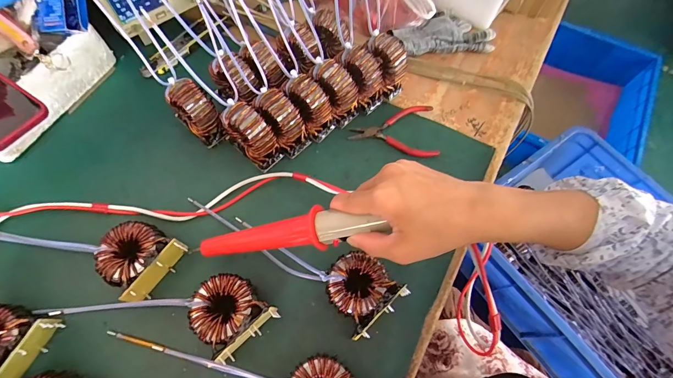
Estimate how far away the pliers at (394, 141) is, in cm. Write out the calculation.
Edge pixels: (350, 129), (439, 154)
Real span parallel to the image plane ≈ 13.1 cm
Span in pixels = √((439 - 350)² + (154 - 129)²) = 92 px
Focal length ≈ 340 px
Distance = focal length × real span / span in pixels = 340 × 13.1 / 92 = 48.4 cm
